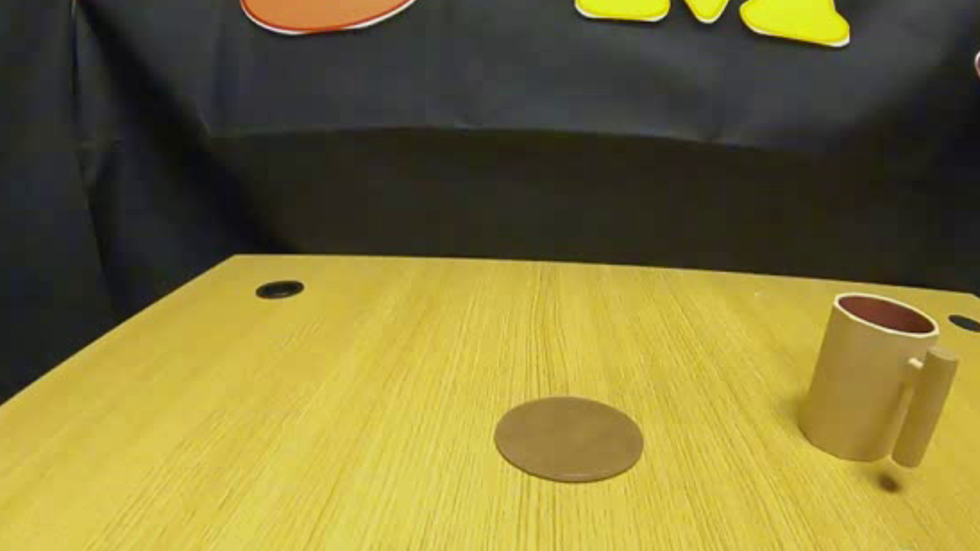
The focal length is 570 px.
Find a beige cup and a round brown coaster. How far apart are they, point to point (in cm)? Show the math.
Beige cup: at (882, 367), depth: about 26.1 cm
Round brown coaster: at (564, 433), depth: about 33.0 cm
Difference in the image plane: about 17.7 cm
Depth difference = 33.0 - 26.1 = 6.9 cm
Straight-line distance = sqrt(difference in the image plane^2 + depth difference^2) = sqrt(17.7^2 + 6.9^2) = 19.0 cm
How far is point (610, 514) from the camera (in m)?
0.264
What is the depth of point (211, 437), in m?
0.311
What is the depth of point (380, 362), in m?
0.413
